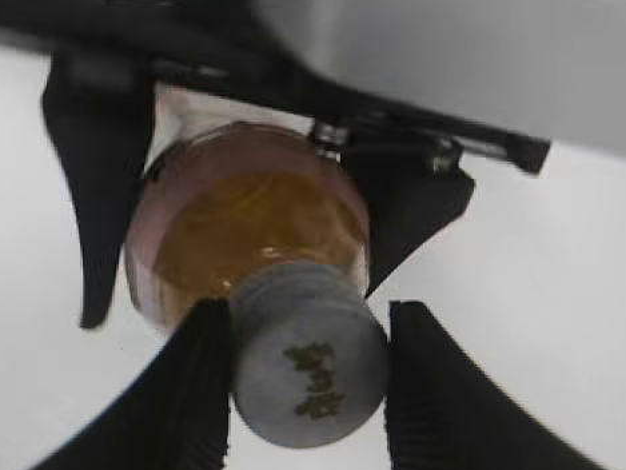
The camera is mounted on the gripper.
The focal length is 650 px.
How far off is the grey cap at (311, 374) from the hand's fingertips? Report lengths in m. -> approximately 0.011 m
